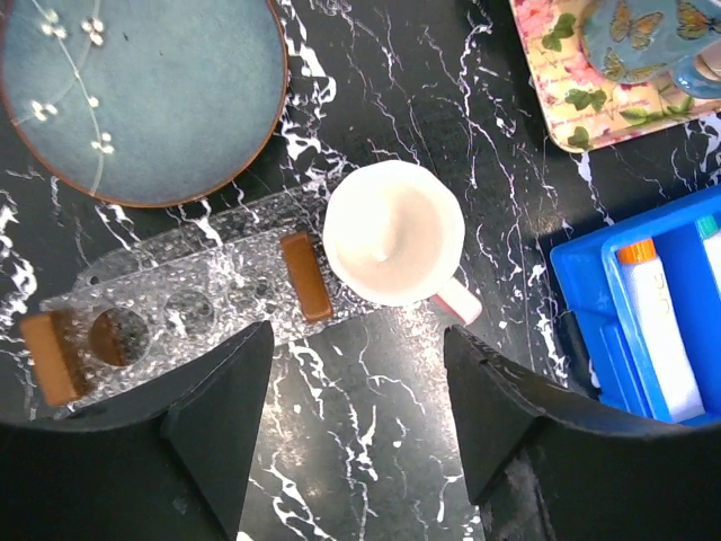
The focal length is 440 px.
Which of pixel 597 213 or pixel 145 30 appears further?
pixel 597 213

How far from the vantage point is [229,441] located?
0.102m

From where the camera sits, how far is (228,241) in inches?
14.17

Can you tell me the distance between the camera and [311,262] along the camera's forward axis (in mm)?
284

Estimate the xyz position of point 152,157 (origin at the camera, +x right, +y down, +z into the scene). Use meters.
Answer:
(-0.166, -0.093, 0.345)

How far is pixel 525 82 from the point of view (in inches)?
14.82

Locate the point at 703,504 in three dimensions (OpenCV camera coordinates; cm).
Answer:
(3.3, 2.2, 4.2)

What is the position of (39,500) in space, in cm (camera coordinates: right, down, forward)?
(-3.5, 2.5, 4.8)

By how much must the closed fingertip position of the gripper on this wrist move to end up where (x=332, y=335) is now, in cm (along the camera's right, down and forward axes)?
(-2.3, 3.2, 22.0)

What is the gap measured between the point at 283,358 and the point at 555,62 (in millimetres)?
343

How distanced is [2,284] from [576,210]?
0.482 metres

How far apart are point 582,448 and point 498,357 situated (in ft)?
0.170

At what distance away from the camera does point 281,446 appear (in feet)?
1.207

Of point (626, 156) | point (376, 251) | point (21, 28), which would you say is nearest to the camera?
point (376, 251)

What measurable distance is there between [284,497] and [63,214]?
0.971 feet

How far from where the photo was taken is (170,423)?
71 mm

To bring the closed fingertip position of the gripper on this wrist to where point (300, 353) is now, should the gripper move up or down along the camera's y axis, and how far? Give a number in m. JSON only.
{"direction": "down", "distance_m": 0.047}

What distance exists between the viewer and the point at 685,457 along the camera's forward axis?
4.4 centimetres

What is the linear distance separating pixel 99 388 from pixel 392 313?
221 mm

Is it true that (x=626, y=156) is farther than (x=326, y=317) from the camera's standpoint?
Yes

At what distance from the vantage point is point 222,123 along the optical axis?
1.143ft

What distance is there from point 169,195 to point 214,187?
0.036 m

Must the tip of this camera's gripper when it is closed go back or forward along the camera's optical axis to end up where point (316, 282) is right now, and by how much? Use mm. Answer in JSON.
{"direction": "forward", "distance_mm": 135}

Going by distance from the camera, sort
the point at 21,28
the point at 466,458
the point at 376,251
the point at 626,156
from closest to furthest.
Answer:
the point at 466,458, the point at 376,251, the point at 21,28, the point at 626,156

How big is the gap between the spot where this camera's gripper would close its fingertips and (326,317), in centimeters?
14.2

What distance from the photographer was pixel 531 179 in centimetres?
37.8
